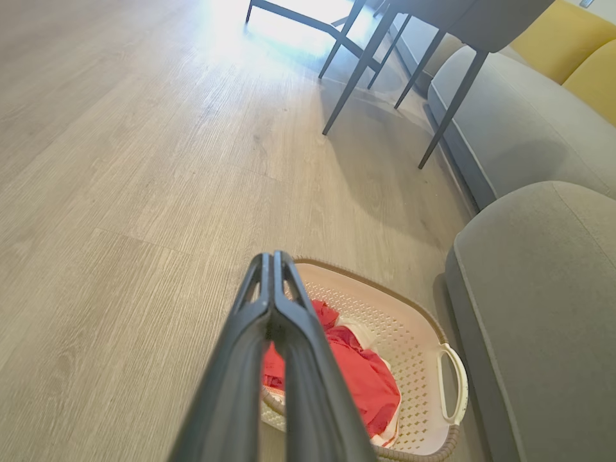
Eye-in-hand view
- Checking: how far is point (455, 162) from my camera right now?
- Close to 1.257 m.
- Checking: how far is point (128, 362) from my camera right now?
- Close to 0.431 m.
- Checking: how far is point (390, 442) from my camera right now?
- Close to 0.452 m.
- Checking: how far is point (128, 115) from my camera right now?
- Close to 0.776 m.
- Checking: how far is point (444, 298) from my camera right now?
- Close to 0.784 m.
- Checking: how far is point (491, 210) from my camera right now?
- Close to 0.675 m.
